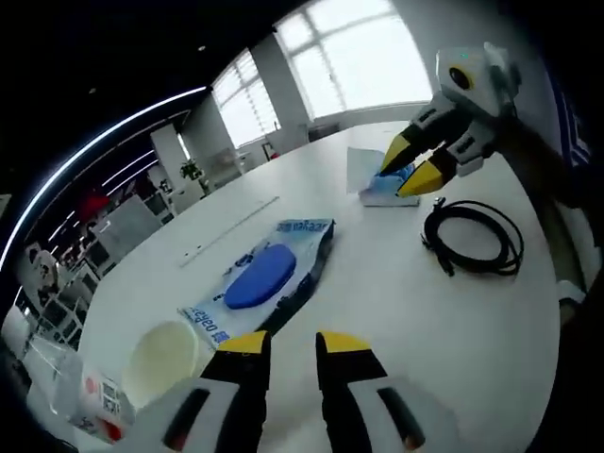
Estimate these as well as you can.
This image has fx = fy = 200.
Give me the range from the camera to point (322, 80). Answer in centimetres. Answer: Point (322, 80) sits about 200.9 cm away.
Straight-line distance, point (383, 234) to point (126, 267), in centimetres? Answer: Somewhere around 82.8 cm.
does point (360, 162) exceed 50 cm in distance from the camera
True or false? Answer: False
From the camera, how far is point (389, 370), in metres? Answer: Point (389, 370) sits about 0.115 m away.
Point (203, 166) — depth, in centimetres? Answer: Roughly 234.1 cm.
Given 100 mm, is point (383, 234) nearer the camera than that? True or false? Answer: False
